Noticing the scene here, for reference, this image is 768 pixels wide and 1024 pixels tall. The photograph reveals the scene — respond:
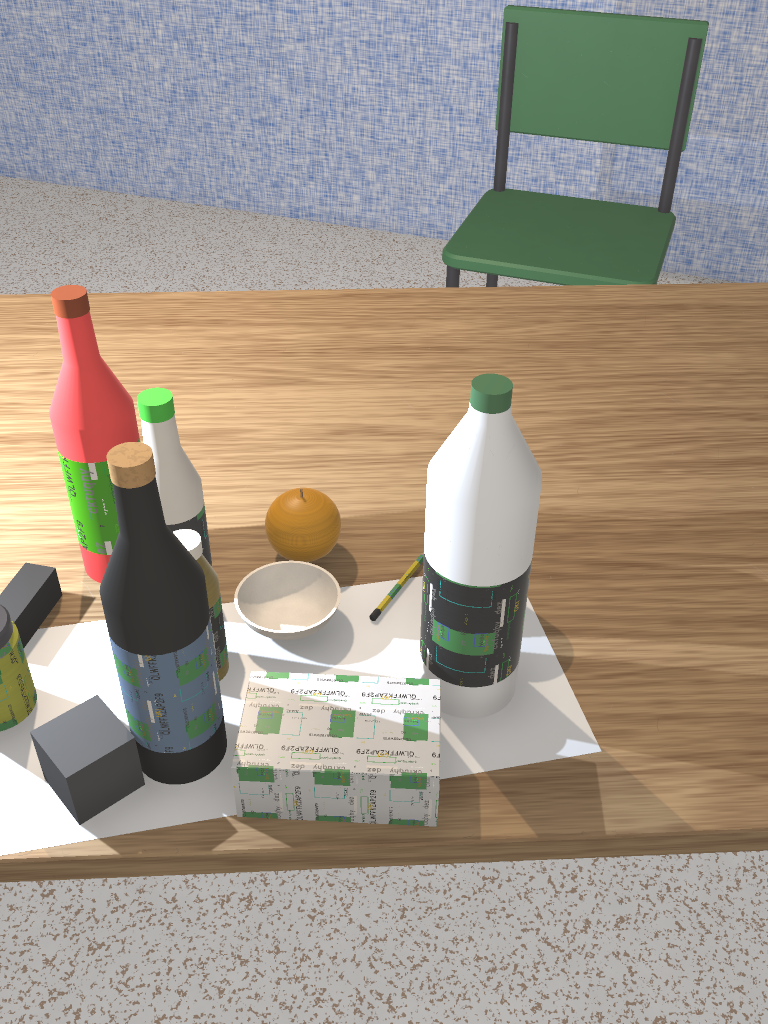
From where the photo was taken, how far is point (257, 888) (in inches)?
56.76

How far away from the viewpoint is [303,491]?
1.02 metres

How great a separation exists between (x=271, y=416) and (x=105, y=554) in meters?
0.35

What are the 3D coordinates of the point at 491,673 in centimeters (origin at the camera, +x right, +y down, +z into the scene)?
(9.1, 13.6, 85.0)

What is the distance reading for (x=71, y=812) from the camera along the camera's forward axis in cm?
79.8

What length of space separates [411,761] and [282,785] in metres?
0.10

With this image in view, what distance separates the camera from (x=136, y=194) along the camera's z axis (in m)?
3.57

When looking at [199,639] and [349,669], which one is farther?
[349,669]

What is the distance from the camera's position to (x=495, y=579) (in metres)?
0.78

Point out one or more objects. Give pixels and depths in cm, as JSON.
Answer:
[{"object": "block", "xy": [88, 758], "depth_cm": 77.2}, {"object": "bottle", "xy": [88, 428], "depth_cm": 90.2}]

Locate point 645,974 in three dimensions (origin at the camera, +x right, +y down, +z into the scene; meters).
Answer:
(0.349, 0.617, 1.346)

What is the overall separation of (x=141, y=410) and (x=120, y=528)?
189 mm

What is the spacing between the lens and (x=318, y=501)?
1014 mm

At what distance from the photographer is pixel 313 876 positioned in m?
1.46

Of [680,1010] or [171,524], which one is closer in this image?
[171,524]

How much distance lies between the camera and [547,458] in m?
1.20

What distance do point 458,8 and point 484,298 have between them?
172.0 centimetres

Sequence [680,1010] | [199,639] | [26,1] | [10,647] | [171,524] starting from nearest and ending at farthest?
[199,639] → [10,647] → [171,524] → [680,1010] → [26,1]
